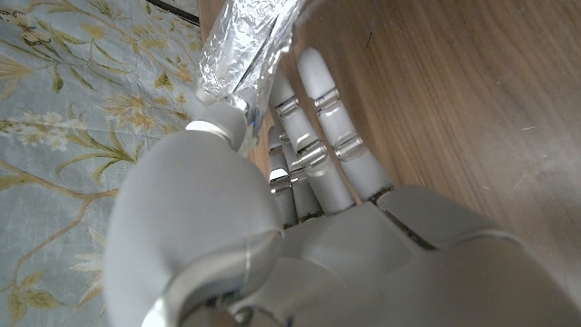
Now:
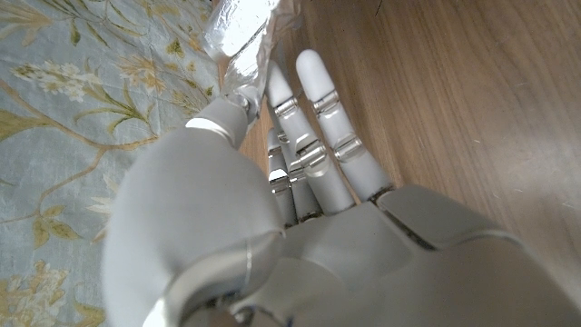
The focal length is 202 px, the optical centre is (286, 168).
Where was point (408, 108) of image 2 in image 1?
[406, 142]
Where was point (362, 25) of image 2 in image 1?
[351, 55]
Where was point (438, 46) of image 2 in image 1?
[432, 78]
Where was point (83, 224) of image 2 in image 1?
[66, 288]
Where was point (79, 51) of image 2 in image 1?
[62, 97]
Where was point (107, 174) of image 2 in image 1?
[93, 227]
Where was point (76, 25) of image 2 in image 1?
[59, 72]
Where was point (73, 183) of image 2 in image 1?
[54, 242]
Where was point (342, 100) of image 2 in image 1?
hidden
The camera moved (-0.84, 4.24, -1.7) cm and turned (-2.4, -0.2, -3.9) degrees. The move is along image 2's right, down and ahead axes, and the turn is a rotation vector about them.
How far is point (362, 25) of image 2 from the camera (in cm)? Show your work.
Same point in image 1: (351, 55)
Lens distortion: small, but non-square pixels can throw off triangulation
Depth by eye ≈ 31.5 cm
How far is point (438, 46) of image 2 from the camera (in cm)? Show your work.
Same point in image 1: (432, 78)
Lens distortion: small, but non-square pixels can throw off triangulation
Depth by eye ≈ 24.9 cm
